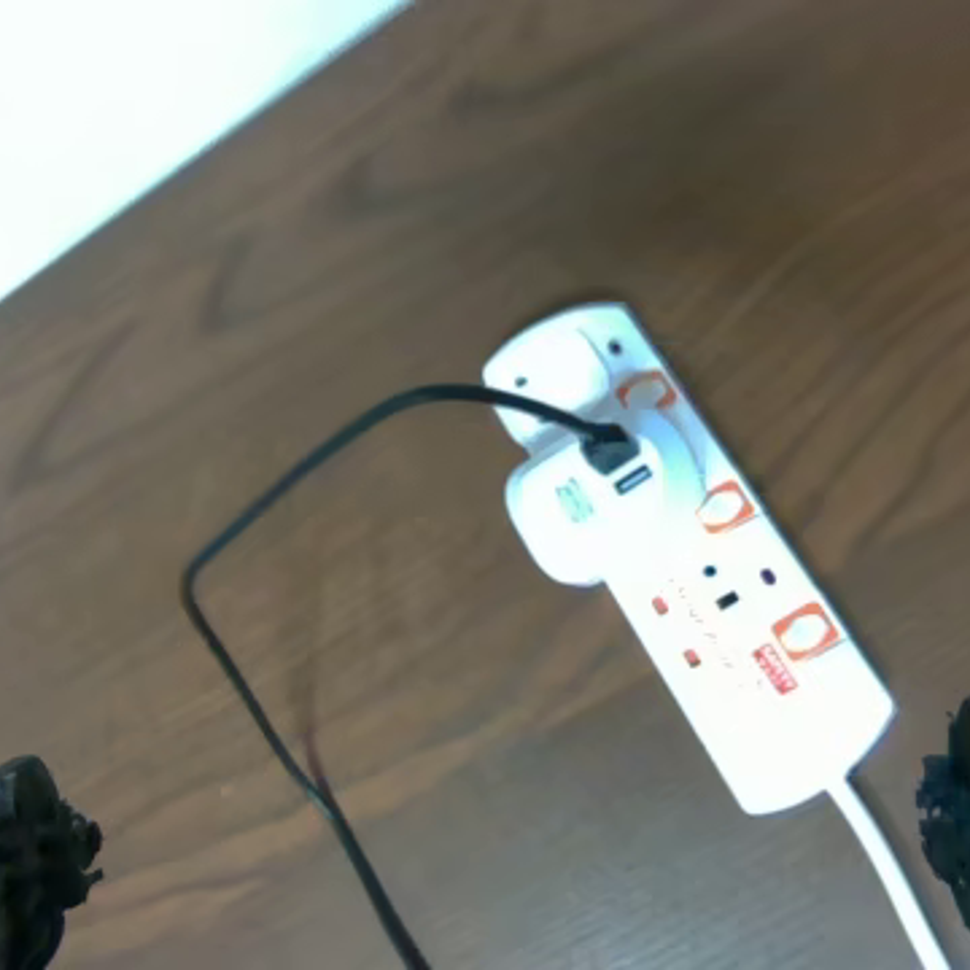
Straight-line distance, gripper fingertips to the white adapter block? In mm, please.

228 millimeters

